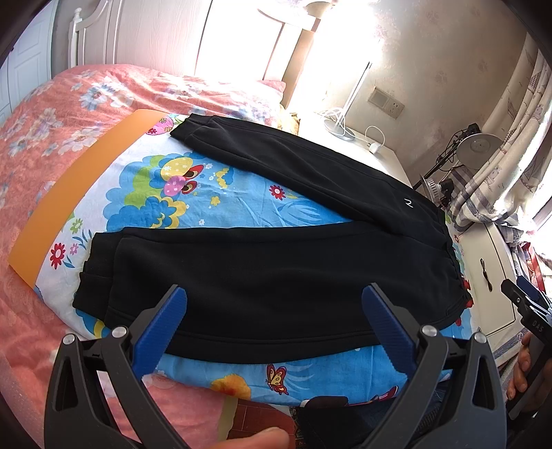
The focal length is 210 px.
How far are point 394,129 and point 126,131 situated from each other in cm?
107.8

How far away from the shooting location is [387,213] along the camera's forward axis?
438 millimetres

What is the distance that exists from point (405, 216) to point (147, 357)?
56.1cm

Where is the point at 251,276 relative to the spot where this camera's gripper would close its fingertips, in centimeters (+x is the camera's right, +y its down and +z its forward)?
(-3.3, 3.4, 16.2)

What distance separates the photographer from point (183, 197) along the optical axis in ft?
1.182

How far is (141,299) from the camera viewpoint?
0.720ft

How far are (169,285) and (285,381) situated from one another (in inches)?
7.67

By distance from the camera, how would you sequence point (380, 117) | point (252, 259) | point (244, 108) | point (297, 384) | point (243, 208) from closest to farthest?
point (297, 384) < point (252, 259) < point (243, 208) < point (244, 108) < point (380, 117)

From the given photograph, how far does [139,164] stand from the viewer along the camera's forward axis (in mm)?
362

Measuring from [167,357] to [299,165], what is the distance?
0.454 meters

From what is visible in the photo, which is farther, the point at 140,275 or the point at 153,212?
the point at 153,212

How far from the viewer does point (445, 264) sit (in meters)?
0.442

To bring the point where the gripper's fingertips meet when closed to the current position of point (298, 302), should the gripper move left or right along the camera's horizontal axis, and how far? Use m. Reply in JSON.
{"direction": "right", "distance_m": 0.034}

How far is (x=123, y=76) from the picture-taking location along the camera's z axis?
20.59 inches

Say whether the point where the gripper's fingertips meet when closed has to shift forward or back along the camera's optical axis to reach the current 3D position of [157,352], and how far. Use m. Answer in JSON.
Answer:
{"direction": "back", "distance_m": 0.058}

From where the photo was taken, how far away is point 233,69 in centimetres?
70.4

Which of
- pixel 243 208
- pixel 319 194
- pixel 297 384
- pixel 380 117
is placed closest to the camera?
pixel 297 384

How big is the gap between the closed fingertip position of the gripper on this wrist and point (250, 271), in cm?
17.2

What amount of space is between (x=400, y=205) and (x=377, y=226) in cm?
15.7

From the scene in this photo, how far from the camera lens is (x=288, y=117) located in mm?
762

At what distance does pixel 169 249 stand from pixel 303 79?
80.5cm

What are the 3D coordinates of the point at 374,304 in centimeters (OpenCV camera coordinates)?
(5.2, 4.0, 9.7)

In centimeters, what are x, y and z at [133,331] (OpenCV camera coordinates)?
(-5.9, 4.3, 6.6)

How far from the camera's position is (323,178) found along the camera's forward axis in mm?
469

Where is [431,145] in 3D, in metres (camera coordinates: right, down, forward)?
(0.820, -0.428, 0.829)

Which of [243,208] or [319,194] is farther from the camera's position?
[319,194]

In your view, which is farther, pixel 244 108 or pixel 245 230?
pixel 244 108
